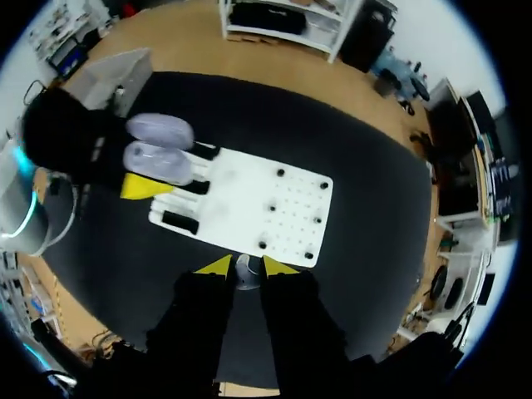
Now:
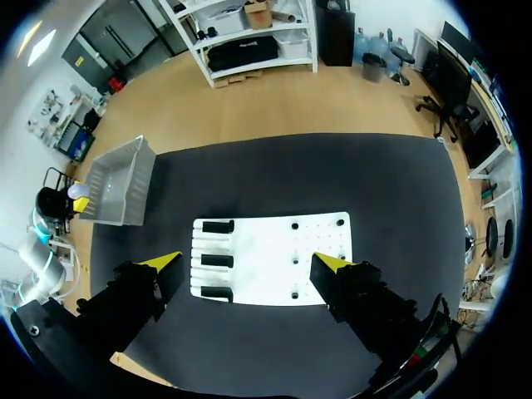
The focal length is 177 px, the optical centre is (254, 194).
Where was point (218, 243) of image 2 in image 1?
[194, 167]
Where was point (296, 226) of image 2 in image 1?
[282, 173]
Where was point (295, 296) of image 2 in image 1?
[263, 245]
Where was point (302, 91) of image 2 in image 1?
[309, 73]
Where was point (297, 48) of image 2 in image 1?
[322, 35]
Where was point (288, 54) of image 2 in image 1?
[312, 36]
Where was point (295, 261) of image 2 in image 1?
[272, 207]
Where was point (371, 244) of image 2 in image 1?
[345, 218]
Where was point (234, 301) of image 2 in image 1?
[197, 235]
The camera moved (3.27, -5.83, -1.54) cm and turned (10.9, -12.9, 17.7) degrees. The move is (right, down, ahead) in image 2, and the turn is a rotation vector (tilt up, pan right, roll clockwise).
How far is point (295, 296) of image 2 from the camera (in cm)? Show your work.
Same point in image 1: (263, 245)
Lens distortion: too large to triangulate
Estimated depth ~ 25.4 cm
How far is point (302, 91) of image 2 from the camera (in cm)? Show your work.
Same point in image 1: (309, 73)
Lens distortion: too large to triangulate
Estimated depth ~ 135.7 cm
